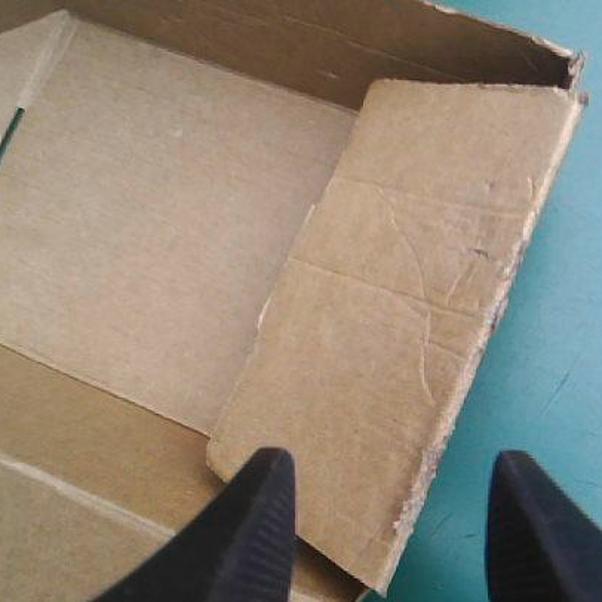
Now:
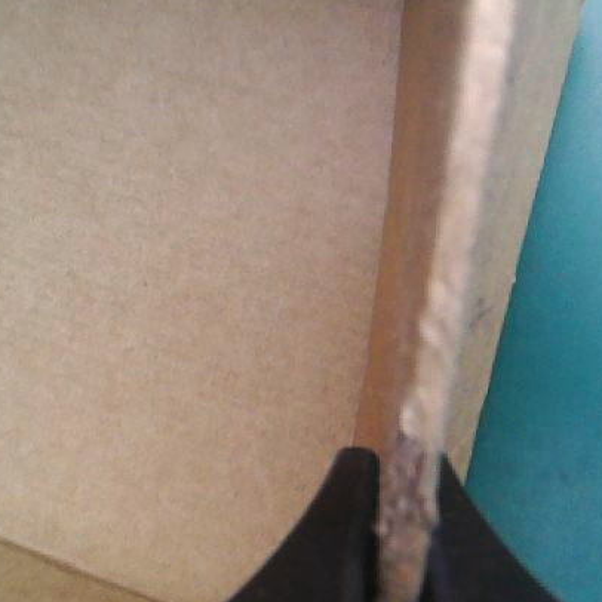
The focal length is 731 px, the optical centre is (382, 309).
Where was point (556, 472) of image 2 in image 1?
hidden
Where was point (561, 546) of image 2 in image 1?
hidden
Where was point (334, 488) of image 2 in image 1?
on the gripper
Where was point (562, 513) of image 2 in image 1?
hidden
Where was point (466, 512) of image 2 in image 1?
on the gripper
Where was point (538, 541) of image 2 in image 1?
hidden
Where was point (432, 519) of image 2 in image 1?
on the gripper
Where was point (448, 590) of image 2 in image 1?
on the gripper
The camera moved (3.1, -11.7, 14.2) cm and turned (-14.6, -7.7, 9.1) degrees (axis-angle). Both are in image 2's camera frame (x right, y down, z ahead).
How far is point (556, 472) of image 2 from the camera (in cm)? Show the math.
In image 1: hidden, so can't triangulate
Estimated depth ≈ 18.4 cm
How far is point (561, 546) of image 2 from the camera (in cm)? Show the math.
In image 1: hidden, so can't triangulate
Estimated depth ≈ 18.6 cm
